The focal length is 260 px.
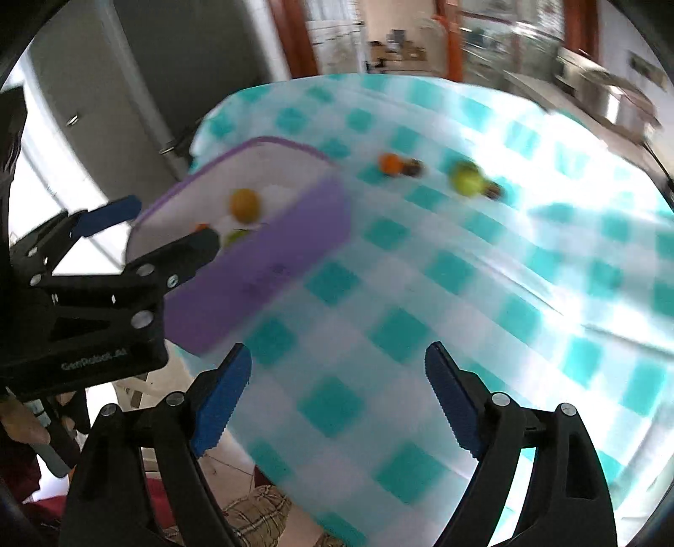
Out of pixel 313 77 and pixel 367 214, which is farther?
pixel 313 77

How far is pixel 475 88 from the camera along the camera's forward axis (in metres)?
0.322

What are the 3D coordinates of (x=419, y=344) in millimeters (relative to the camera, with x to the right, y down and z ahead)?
(90, 73, 273)

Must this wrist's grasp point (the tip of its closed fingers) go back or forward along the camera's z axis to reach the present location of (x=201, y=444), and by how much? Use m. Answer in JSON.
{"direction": "back", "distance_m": 0.069}

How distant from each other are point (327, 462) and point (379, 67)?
5097 millimetres

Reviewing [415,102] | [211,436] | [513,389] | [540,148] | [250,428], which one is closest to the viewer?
[211,436]

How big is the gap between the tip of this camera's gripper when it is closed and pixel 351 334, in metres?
0.169

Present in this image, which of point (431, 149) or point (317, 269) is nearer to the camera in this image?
point (317, 269)

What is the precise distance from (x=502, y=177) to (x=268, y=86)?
1.595 feet

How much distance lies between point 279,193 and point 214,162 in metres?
0.142

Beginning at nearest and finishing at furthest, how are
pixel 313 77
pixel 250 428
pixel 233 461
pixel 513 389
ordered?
pixel 513 389
pixel 250 428
pixel 313 77
pixel 233 461

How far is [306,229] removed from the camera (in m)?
0.297

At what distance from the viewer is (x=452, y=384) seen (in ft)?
0.273

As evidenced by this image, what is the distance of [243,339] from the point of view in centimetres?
31.4

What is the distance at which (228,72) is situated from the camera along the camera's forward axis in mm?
667

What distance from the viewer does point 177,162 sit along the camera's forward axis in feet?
1.958

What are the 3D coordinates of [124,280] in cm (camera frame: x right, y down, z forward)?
(-6.8, 0.0, 6.2)

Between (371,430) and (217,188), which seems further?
(217,188)

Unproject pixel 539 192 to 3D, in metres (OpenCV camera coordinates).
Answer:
(0.358, -0.156, 0.340)

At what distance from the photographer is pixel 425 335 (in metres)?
0.278

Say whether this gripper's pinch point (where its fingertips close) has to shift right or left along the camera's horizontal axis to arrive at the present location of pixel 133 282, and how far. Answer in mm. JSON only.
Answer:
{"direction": "left", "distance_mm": 66}

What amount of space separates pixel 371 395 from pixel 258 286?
0.180 metres

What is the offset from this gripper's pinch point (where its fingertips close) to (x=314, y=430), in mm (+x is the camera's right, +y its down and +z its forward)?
(-27, 123, 110)

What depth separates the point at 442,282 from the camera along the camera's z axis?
0.311m

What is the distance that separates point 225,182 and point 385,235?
1.015 ft

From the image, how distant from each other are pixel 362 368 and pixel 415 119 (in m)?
0.464

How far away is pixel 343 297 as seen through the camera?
1.066 ft
